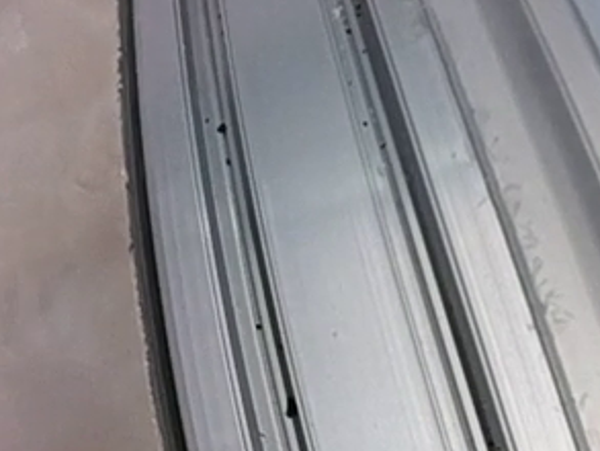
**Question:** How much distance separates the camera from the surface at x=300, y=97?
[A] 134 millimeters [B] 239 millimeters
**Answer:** A

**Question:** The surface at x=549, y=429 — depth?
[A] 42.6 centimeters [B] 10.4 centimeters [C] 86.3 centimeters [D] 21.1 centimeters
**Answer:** B

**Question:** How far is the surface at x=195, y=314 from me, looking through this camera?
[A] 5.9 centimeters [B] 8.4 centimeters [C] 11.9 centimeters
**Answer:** C

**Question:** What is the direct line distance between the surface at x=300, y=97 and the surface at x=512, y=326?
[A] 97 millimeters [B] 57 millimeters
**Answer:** B

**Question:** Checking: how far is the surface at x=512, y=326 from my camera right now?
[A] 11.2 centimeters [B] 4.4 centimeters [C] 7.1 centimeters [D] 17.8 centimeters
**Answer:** A

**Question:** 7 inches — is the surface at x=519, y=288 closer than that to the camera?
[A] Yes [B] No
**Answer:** A

